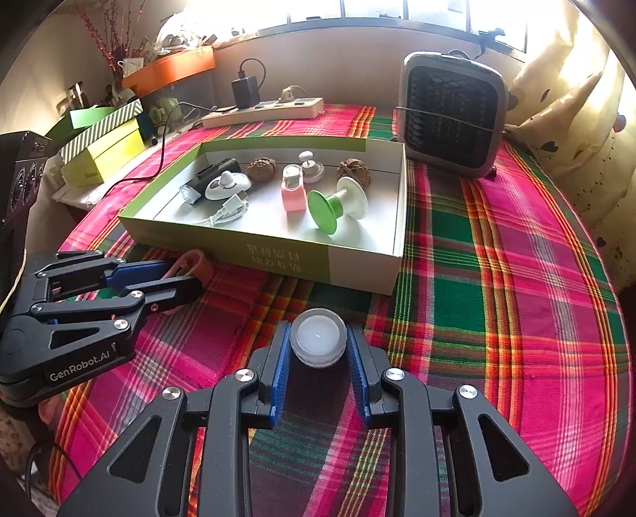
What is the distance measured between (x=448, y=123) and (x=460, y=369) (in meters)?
0.221

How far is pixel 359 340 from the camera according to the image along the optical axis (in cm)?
10.2

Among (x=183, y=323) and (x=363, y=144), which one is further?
(x=363, y=144)

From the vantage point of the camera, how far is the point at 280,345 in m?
0.098

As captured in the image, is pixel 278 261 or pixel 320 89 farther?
pixel 320 89

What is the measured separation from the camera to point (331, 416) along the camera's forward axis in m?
0.102

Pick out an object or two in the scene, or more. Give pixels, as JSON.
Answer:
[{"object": "clear cup", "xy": [318, 342]}]

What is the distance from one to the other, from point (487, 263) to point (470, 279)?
2.7cm

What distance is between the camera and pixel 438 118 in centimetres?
19.1

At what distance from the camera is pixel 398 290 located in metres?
0.145

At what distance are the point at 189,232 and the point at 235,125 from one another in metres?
0.370

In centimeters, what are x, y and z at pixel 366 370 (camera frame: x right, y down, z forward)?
(1.8, 3.7, 8.2)

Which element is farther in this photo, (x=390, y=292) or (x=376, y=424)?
(x=390, y=292)

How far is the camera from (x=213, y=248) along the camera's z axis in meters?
0.156

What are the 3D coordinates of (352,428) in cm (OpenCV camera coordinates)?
(1.7, 7.7, 9.7)

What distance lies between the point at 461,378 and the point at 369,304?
7.0 cm

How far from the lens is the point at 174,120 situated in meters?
0.480

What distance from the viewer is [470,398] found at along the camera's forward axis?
6.0cm
